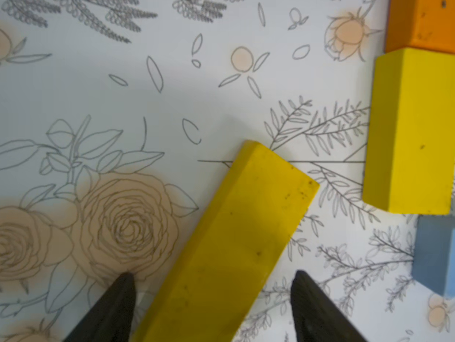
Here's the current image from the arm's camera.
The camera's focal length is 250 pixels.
Q: How far does the long yellow block seen at (234, 241) sit from the gripper fingertips in mm? Use a full sentence.
A: The straight-line distance between the gripper tips and the long yellow block seen at (234, 241) is 21 millimetres.
